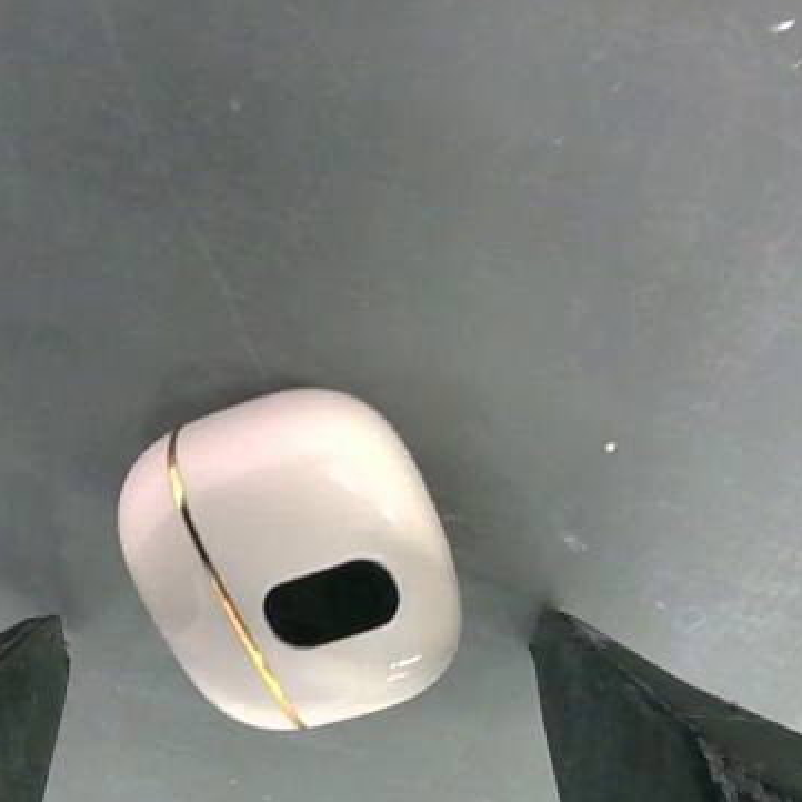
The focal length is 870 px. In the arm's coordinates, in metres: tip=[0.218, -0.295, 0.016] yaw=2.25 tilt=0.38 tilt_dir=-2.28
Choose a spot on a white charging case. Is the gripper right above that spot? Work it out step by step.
White charging case: pixel (287, 554)
Going straight down, the gripper lands at: (296, 639)
Error right in the image ≈ 0.001 m
Error up in the image ≈ 0.030 m
Image right, in the arm's axes = (cos(yaw), sin(yaw)) = (cos(2.25), sin(2.25)) = (-0.628, 0.778)
Image up, in the arm's axes = (-sin(yaw), cos(yaw)) = (-0.778, -0.628)
Move = error right · image right + error up · image up = 0.001 · (-0.628, 0.778) + 0.030 · (-0.778, -0.628) = (-0.024, -0.018) m
Target = tip + move = (0.218, -0.295) + (-0.024, -0.018) = (0.194, -0.313) m
Distance to move = √((-0.024)² + (-0.018)²) = 0.030 m
Lined up (within 0.02 m)? 0.030 ≥ 0.02, so no
